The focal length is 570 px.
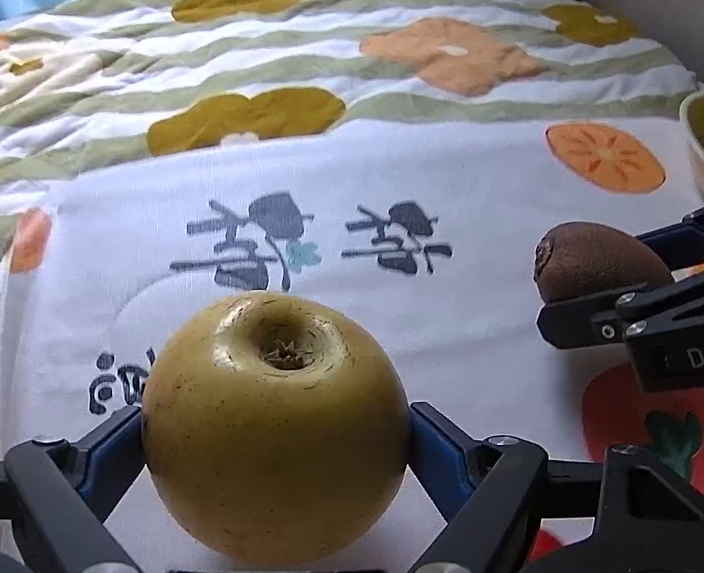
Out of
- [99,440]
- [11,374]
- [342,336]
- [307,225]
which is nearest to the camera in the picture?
[99,440]

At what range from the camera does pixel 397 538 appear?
0.176 metres

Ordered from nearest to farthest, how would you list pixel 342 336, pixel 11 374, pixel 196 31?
pixel 342 336
pixel 11 374
pixel 196 31

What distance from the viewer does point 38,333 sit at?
0.222 metres

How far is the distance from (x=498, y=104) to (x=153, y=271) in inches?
24.97

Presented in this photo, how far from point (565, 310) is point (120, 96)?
75.9 cm

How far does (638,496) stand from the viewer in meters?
0.089

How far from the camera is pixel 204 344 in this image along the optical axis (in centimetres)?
12.3

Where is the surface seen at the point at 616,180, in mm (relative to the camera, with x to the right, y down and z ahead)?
(168, -66, 325)

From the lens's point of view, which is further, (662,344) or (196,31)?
(196,31)

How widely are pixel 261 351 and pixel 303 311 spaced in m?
0.014

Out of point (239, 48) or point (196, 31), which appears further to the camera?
point (196, 31)

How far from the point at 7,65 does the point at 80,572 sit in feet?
3.340

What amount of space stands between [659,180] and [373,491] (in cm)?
30.9

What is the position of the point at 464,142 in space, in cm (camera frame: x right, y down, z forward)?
(7.2, -8.9, 34.3)

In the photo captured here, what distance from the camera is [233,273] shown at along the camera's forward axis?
257 mm

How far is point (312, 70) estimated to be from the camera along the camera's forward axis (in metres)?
0.781

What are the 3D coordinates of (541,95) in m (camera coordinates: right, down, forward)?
(0.291, -0.283, 0.785)

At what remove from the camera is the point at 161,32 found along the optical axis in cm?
92.0

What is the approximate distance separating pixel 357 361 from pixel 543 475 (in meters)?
0.050

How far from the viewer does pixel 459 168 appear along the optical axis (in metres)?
0.323

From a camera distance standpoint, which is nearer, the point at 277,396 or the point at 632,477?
the point at 632,477

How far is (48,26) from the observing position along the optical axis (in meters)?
0.917
